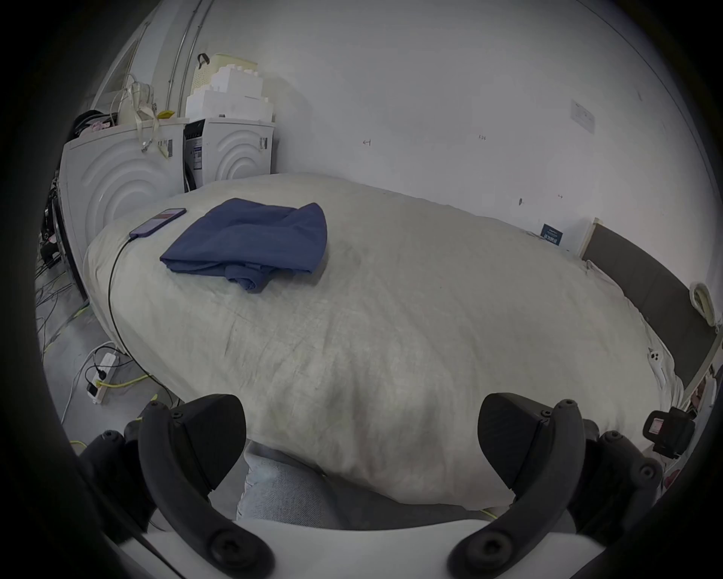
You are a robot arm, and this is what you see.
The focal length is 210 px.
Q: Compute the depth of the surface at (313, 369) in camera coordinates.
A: 17.1 cm
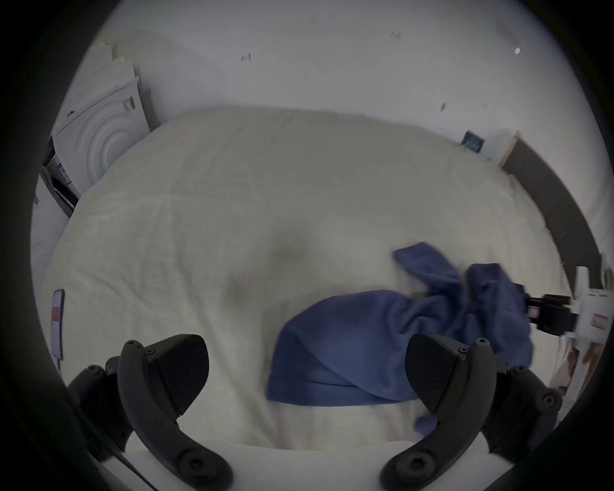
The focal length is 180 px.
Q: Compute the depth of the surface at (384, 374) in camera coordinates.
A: 15.4 cm
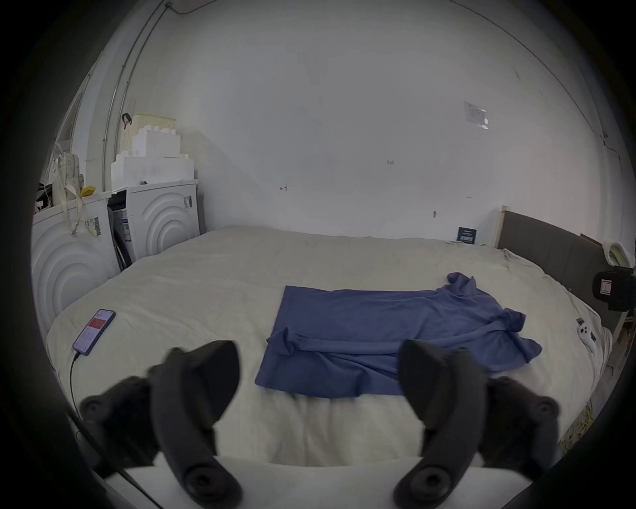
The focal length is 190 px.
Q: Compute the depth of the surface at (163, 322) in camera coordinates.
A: 30.7 cm
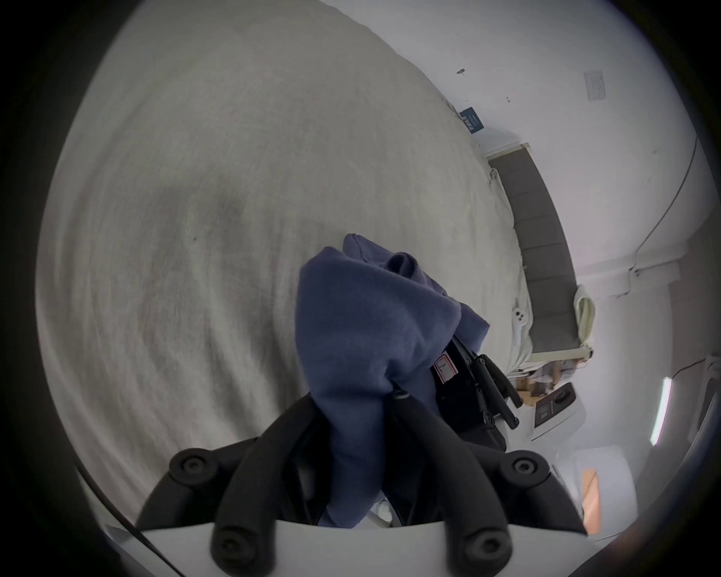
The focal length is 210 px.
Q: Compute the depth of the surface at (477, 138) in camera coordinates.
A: 93.1 cm
